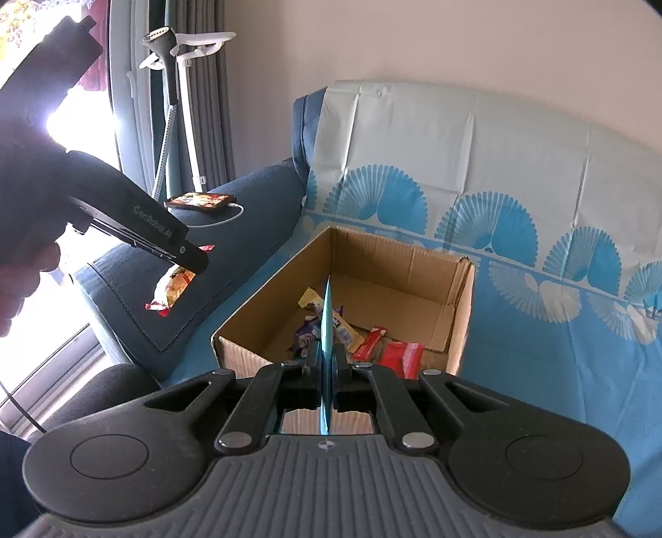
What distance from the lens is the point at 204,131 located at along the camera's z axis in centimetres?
100.0

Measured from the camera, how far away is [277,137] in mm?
1056

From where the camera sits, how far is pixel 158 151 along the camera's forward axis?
0.917 m

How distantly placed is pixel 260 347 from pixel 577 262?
0.778m

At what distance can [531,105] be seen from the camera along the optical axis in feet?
1.829

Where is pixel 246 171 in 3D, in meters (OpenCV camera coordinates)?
(-0.331, -0.440, 1.195)

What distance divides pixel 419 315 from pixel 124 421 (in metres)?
0.534

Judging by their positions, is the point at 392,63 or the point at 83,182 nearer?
the point at 83,182

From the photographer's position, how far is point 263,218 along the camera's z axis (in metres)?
0.693

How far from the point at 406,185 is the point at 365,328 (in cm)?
41.3

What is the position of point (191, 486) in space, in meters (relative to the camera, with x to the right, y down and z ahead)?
(-0.023, 0.036, 0.040)

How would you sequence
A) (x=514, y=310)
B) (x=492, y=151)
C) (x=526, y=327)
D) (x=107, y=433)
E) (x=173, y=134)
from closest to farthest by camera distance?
(x=107, y=433)
(x=526, y=327)
(x=514, y=310)
(x=492, y=151)
(x=173, y=134)

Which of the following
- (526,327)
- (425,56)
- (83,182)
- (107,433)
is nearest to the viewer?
(107,433)

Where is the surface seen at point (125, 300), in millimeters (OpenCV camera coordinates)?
(-306, 34, 399)

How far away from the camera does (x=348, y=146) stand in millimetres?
771

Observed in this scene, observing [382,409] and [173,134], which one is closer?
[382,409]

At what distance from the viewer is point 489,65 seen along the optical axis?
0.624 m

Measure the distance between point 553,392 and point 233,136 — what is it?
1.314 meters

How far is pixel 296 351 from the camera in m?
0.450

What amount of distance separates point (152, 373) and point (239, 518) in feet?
1.648

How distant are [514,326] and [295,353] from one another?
43.8 centimetres

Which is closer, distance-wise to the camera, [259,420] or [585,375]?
[259,420]

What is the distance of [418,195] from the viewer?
73.4cm
